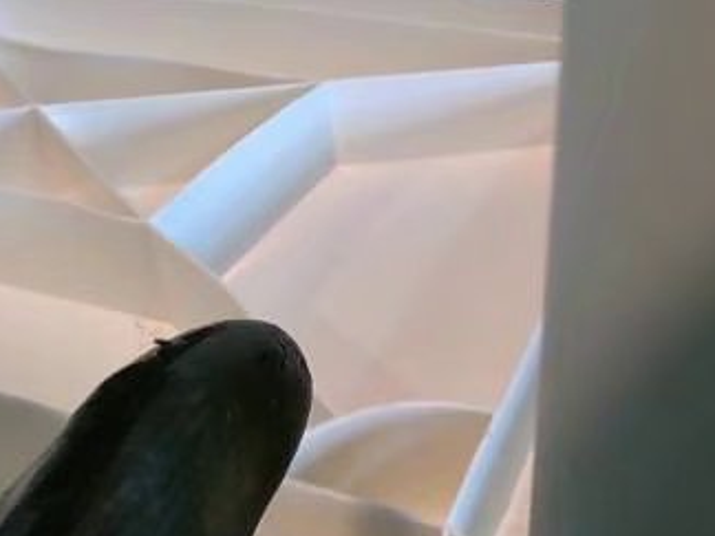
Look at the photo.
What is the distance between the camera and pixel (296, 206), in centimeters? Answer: 27
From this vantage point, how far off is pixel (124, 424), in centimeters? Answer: 7
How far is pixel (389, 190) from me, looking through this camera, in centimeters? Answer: 28
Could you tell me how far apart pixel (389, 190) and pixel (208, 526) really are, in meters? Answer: 0.21
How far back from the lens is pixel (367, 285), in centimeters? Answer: 23
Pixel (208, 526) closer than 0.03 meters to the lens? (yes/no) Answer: No
